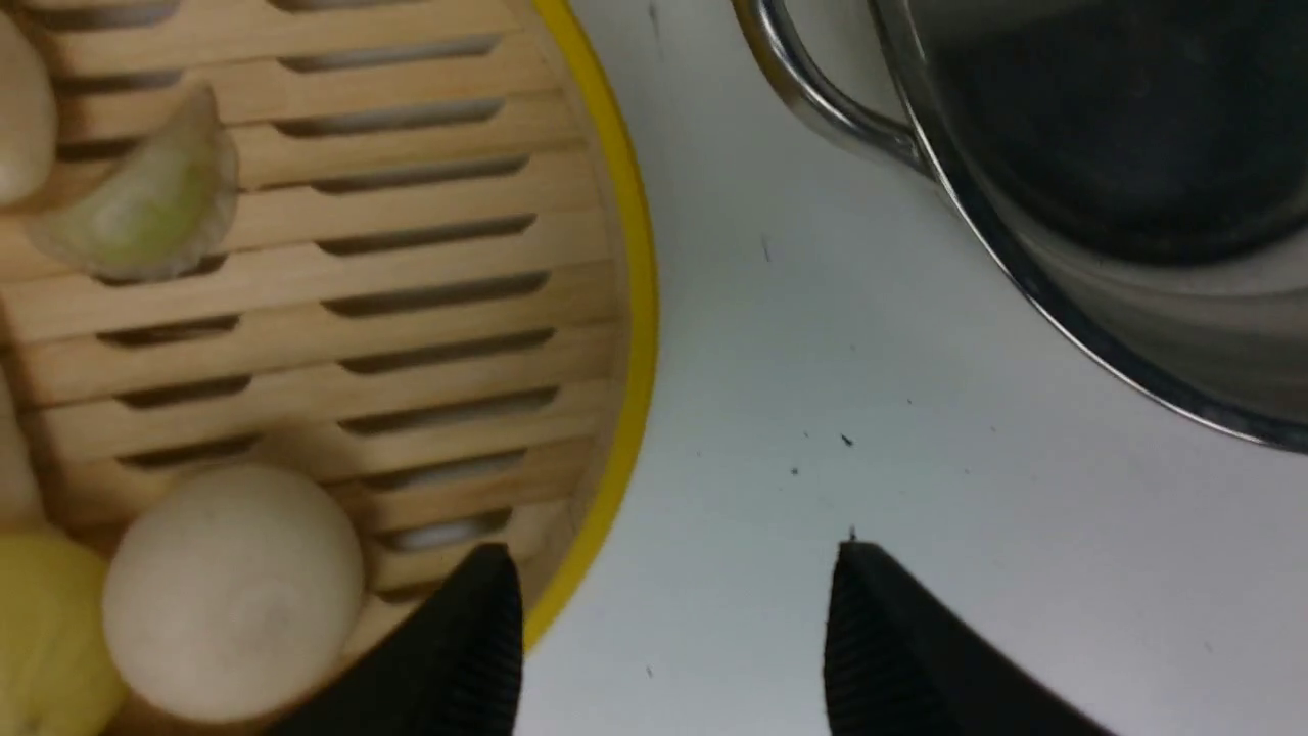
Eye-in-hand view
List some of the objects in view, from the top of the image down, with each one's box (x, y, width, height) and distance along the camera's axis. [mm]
- wooden steamer tray: [0, 0, 656, 657], 227 mm
- metal pot: [733, 0, 575, 452], 286 mm
- white round bun: [103, 464, 261, 259], 185 mm
- yellow bun: [0, 531, 126, 205], 185 mm

